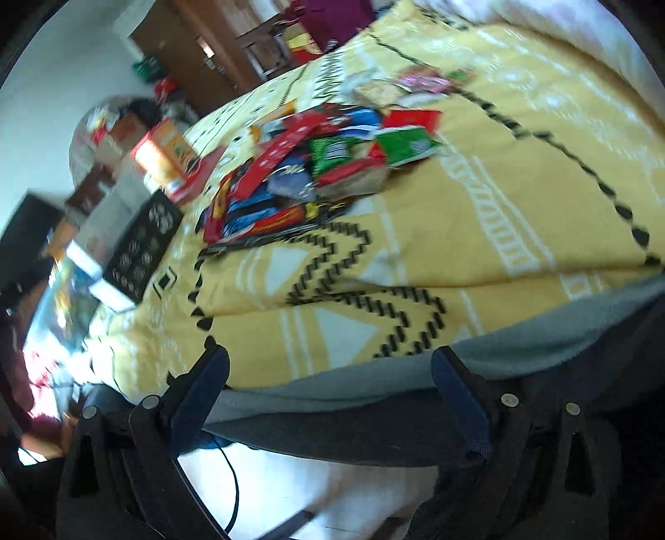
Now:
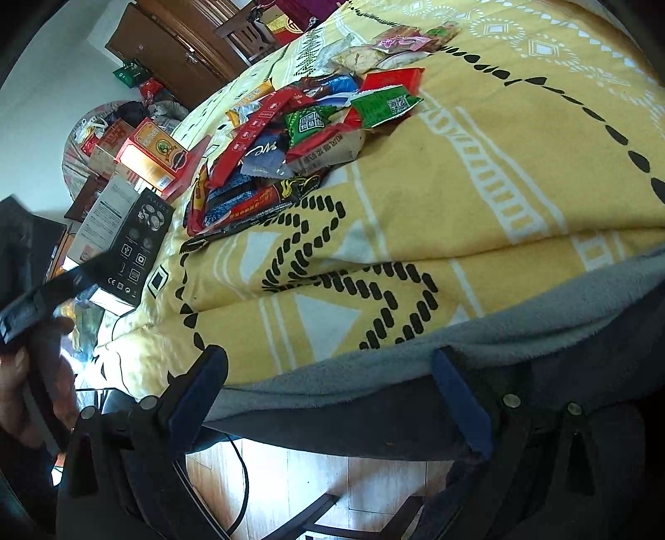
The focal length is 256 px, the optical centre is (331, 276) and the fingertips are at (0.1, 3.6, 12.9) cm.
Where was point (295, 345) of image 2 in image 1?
[312, 354]
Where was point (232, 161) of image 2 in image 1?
[259, 177]
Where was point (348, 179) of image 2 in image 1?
[373, 210]
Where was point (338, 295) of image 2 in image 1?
[356, 312]
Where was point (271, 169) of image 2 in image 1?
[294, 190]
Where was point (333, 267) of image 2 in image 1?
[355, 287]
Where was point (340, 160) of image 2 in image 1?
[365, 191]
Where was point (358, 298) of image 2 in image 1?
[375, 315]
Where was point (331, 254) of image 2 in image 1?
[356, 276]
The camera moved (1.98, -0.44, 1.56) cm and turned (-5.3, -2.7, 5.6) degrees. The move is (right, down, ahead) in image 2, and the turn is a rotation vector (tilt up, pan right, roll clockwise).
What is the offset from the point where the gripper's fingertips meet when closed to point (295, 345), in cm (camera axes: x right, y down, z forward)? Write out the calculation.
Same point in image 1: (312, 354)
Lens distortion: small
Corrected for the turn = (312, 354) rotated by (5.3, 2.7, -5.6) degrees = (331, 330)
Parallax in x = 331 − 295 = 36 px
Pixels from centre = 331 − 331 = 0 px
Depth = (focal length × move right − pixels from centre × move ahead) ÷ parallax = (256 × 1.98 − 0 × 1.56) ÷ 36 = (506.88 − 0) ÷ 36 = 506.88 ÷ 36 = 14.1 cm
Right of the camera ≈ -2.1 cm
Down from the camera ≈ 4.0 cm
Offset = (right, down, depth) − fingertips = (-2.1, 4.0, 14.1) − (0.1, 3.6, 12.9) = (-2.2, 0.4, 1.2) cm
Between the fingers? maybe
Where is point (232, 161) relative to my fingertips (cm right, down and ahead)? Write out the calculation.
Same point in image 1: (259, 177)
Lens distortion: too large to triangulate
Estimated depth ≈ 19.5 cm
Right of the camera ≈ -8.6 cm
Down from the camera ≈ -10.0 cm
Offset = (right, down, depth) − fingertips = (-8.6, -10.0, 19.5) − (0.1, 3.6, 12.9) = (-8.7, -13.6, 6.6) cm
Between the fingers? no
